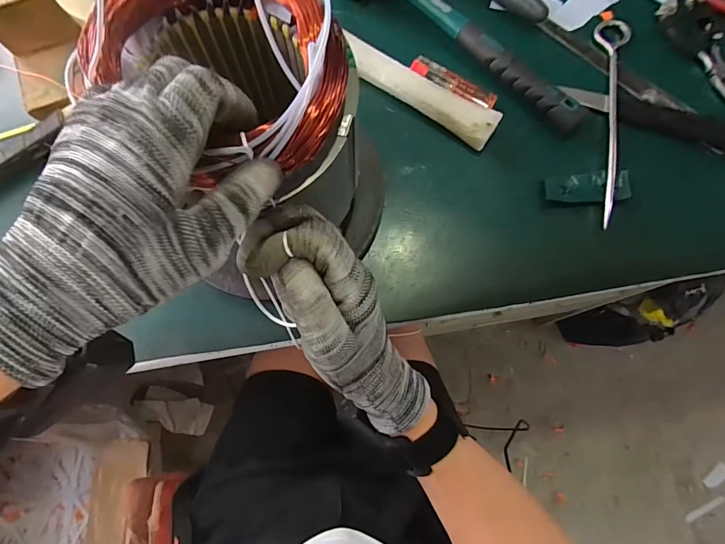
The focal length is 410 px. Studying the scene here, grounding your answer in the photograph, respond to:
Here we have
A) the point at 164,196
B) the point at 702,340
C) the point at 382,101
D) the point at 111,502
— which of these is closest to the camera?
the point at 164,196

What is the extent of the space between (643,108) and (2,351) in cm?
49.3

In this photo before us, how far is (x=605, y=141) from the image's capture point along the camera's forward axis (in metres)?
0.39

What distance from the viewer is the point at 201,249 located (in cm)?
17.1

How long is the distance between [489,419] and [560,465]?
191mm

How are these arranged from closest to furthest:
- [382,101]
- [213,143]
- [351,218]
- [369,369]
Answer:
[213,143] → [369,369] → [351,218] → [382,101]

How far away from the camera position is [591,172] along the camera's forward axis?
385mm

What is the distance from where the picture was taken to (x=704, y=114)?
15.33 inches

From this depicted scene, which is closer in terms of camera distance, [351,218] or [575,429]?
[351,218]

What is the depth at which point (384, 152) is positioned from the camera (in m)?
0.39

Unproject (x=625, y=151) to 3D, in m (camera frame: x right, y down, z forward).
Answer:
(0.233, -0.107, 0.383)

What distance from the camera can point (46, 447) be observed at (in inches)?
31.44

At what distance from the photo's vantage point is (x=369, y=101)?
40.5cm

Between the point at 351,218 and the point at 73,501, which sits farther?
the point at 73,501

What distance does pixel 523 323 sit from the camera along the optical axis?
1.06m

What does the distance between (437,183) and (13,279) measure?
12.85 inches

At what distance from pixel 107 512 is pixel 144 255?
28.69 inches

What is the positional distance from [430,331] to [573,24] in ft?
1.50

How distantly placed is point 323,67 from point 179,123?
0.09 metres

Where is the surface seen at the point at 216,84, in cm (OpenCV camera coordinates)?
(-6.3, -8.1, 18.0)

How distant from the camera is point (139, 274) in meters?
0.16

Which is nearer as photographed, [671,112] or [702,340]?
[671,112]

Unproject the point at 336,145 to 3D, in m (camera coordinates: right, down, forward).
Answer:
(-0.016, -0.072, 0.242)
